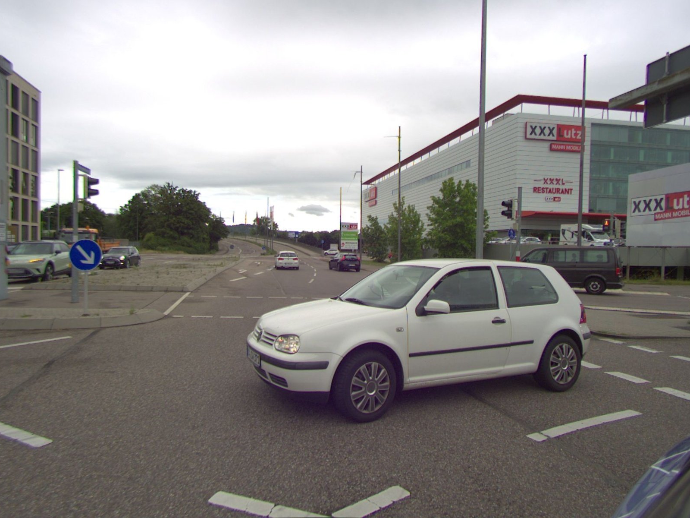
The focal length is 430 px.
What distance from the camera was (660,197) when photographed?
2493 centimetres

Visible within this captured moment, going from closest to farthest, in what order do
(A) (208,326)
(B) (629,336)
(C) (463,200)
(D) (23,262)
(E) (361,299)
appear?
(E) (361,299) → (A) (208,326) → (B) (629,336) → (D) (23,262) → (C) (463,200)

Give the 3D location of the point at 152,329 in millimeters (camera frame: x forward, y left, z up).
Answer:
(7580, 3486, -1227)

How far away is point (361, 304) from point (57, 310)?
23.2ft

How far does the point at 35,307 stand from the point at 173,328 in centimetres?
328

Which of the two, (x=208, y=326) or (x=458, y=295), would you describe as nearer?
(x=458, y=295)

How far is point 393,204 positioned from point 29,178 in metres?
51.2

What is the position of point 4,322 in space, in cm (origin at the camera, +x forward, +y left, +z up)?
(714, 593, -107)

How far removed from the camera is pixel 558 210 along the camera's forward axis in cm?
7810

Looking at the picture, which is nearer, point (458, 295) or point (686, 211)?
point (458, 295)

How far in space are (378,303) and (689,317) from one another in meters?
10.8

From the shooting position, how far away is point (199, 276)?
19.1 metres

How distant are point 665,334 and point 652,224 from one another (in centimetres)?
2038

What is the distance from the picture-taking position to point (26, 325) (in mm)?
7192

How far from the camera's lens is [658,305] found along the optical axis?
13626 millimetres

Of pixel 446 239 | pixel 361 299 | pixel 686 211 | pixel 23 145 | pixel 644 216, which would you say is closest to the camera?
pixel 361 299

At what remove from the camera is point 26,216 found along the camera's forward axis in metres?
57.4

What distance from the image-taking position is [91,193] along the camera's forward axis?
35.0 ft

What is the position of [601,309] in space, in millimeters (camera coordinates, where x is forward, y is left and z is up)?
(12453, -7157, -1349)

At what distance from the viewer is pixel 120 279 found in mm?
15620

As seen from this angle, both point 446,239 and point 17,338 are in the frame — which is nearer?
point 17,338

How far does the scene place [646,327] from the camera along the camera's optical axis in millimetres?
9370

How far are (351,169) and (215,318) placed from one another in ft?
145
